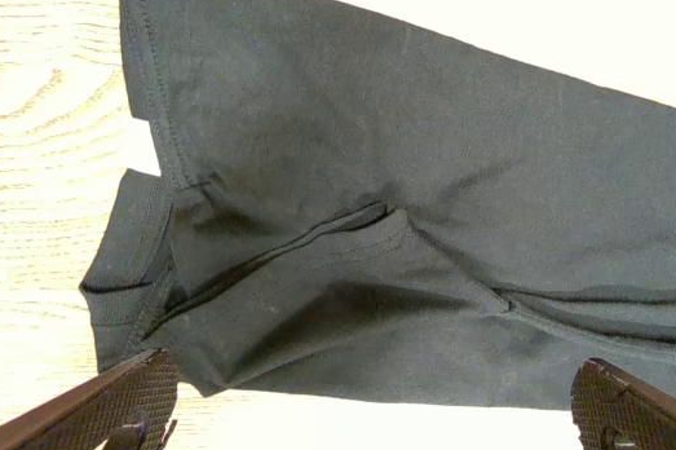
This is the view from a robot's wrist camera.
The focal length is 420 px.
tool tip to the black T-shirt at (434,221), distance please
159 millimetres.
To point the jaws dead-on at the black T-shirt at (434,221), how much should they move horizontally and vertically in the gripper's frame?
34 millimetres right and 35 millimetres down.
